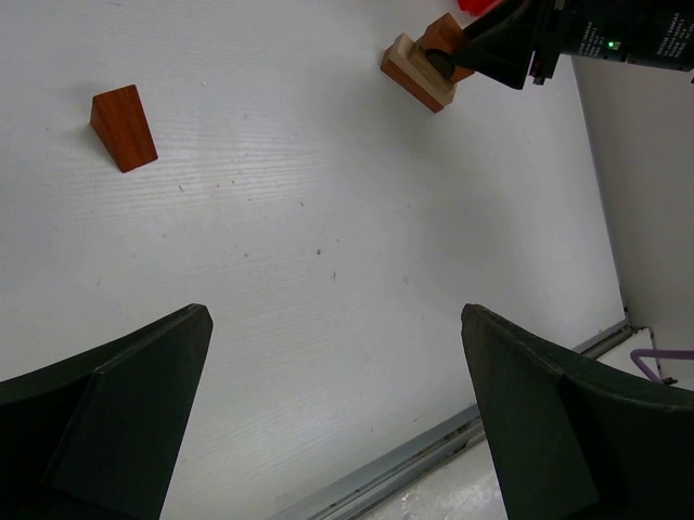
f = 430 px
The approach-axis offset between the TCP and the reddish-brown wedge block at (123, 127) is 7 inches.
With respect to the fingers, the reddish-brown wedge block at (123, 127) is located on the left.
